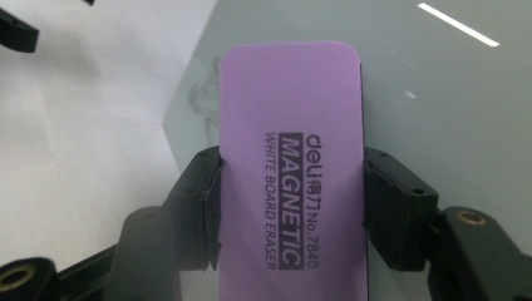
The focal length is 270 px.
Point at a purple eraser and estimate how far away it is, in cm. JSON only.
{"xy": [292, 235], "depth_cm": 8.8}
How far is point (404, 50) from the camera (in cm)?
10.9
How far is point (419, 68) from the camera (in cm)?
10.5
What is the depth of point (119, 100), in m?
0.257
